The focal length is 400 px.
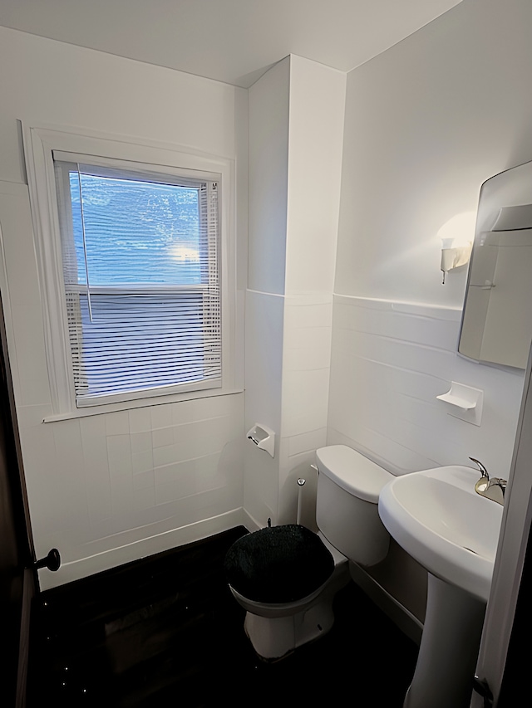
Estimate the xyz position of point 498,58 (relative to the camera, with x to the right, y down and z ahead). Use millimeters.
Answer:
(718, -914, 1234)

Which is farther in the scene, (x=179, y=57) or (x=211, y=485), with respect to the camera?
(x=211, y=485)

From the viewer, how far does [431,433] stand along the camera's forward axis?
1.55 metres

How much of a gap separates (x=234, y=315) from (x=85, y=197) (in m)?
0.88

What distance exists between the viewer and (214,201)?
200cm

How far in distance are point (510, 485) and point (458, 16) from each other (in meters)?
1.54

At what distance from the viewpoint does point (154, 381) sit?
2.01 meters

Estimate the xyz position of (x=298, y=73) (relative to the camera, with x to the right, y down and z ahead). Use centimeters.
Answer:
(14, -118, 168)

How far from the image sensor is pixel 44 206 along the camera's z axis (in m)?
1.61

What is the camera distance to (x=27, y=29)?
58.0 inches

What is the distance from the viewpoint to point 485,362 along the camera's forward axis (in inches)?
52.4

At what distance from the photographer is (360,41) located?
1539 millimetres

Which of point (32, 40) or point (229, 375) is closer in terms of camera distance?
point (32, 40)

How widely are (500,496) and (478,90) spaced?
4.25ft

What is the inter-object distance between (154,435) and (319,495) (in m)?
0.88

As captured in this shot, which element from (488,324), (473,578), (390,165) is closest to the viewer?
(473,578)

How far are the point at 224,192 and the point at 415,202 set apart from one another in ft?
3.03

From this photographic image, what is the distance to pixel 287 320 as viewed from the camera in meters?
1.88

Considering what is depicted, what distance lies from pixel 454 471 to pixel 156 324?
1.44 metres

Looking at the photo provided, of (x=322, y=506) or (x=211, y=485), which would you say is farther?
(x=211, y=485)

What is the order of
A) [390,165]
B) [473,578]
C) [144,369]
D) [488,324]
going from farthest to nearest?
[144,369], [390,165], [488,324], [473,578]

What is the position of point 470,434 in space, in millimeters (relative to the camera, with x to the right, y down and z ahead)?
(720, 284, 1409)

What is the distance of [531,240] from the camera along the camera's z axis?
1.16 metres
